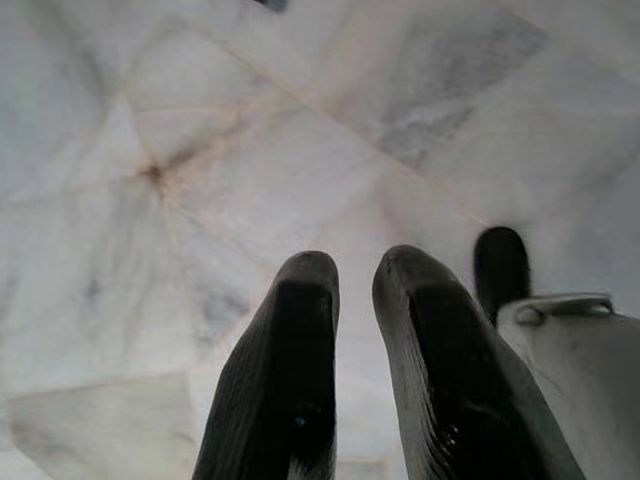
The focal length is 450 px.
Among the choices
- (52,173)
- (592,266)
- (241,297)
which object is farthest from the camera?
(52,173)

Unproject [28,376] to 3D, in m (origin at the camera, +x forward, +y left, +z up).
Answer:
(0.825, 0.524, -0.245)

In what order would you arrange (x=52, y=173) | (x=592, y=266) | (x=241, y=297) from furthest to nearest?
(x=52, y=173)
(x=241, y=297)
(x=592, y=266)

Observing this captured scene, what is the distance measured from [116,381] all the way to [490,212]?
0.651 m

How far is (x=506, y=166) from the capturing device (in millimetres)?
615

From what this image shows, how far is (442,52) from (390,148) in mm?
149

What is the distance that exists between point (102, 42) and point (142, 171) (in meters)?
0.267

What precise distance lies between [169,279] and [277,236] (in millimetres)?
194

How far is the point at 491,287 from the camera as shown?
60.2 centimetres

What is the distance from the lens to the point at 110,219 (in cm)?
76.5

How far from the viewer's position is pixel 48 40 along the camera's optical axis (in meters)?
0.847

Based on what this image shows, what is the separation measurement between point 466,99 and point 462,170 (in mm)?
98

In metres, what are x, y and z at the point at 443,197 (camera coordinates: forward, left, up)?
(0.633, -0.174, 0.060)

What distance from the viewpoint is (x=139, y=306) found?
29.37 inches

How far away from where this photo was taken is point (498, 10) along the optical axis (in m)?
0.609

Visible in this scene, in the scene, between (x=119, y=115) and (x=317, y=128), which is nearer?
(x=317, y=128)

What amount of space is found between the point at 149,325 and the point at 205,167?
271 mm

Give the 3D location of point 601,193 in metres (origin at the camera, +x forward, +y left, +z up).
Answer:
(0.593, -0.373, 0.061)

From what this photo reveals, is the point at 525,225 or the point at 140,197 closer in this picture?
the point at 525,225

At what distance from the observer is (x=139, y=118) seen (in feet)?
2.477

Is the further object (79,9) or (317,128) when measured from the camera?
(79,9)

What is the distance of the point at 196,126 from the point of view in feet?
2.343

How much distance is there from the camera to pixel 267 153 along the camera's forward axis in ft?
2.248
